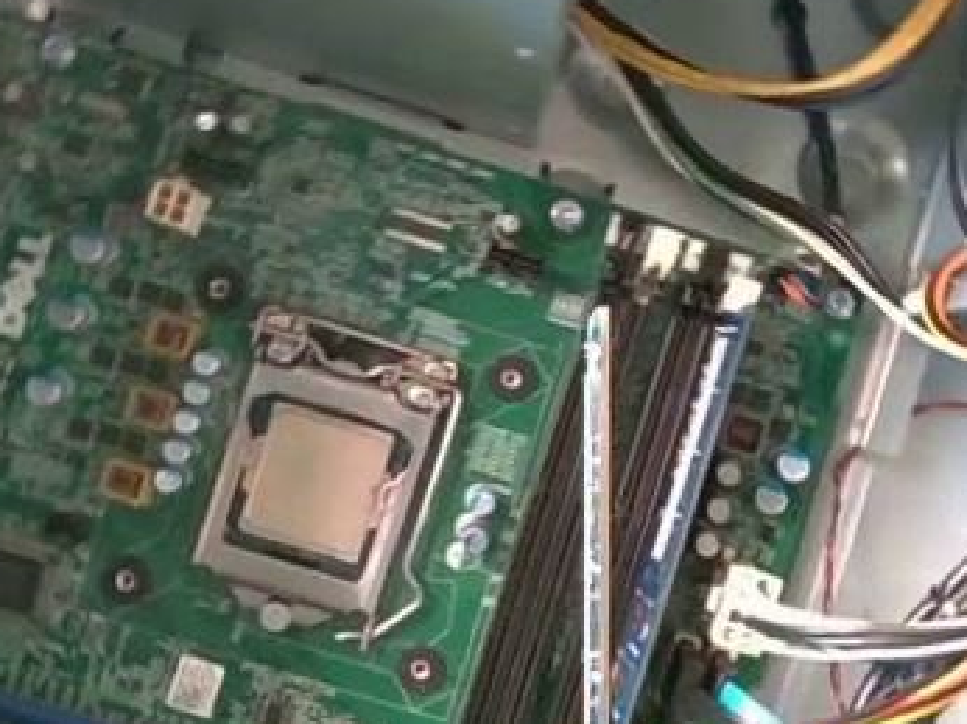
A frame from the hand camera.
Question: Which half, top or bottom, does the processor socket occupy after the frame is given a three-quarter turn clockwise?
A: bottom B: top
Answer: A

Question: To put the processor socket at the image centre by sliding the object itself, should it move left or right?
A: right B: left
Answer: A

